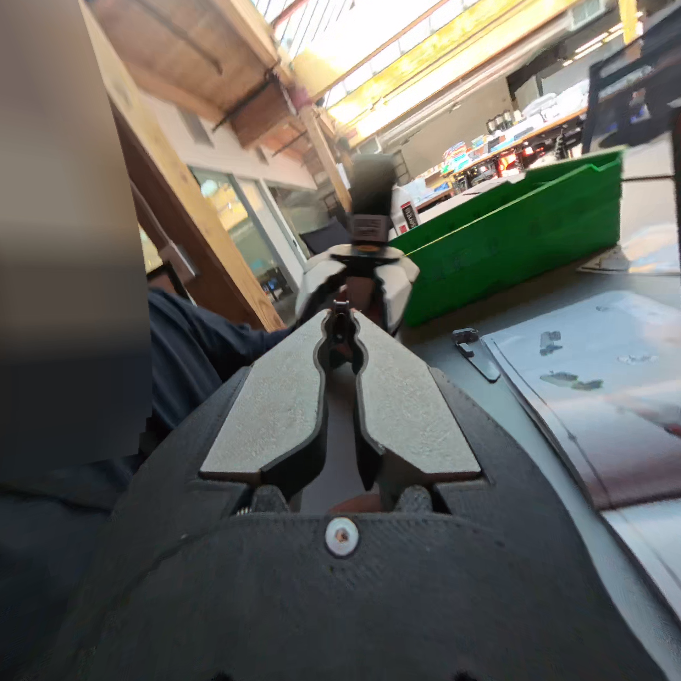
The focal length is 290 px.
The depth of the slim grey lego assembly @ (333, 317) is 0.14 metres.
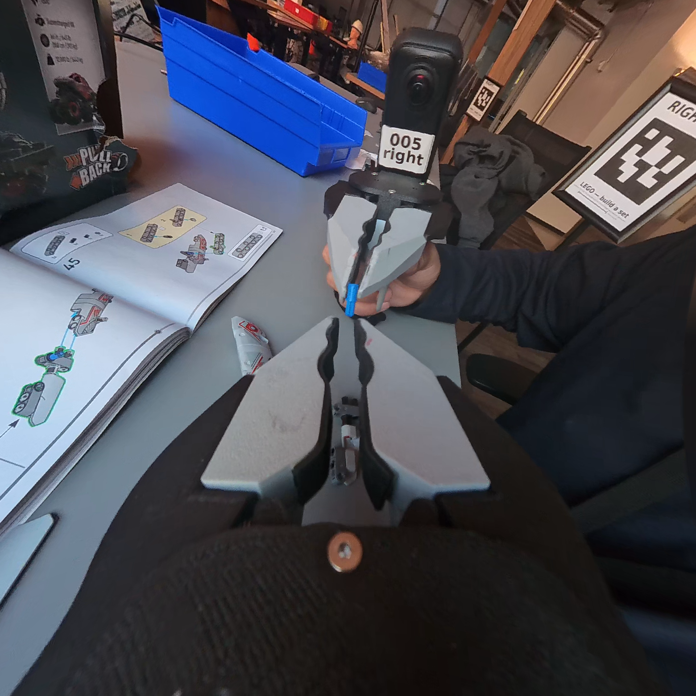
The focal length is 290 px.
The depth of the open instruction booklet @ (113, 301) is 0.18 metres.
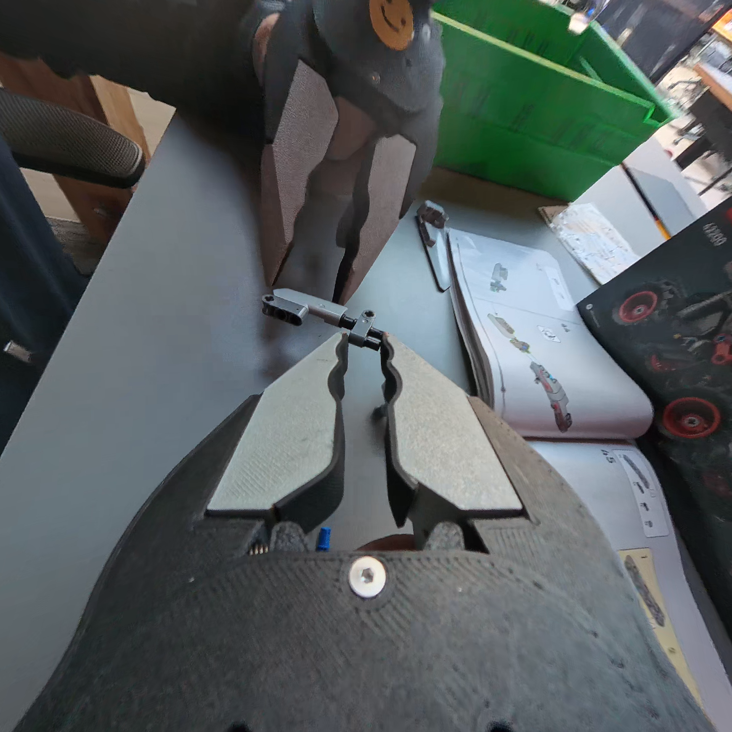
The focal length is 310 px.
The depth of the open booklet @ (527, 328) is 0.24 metres.
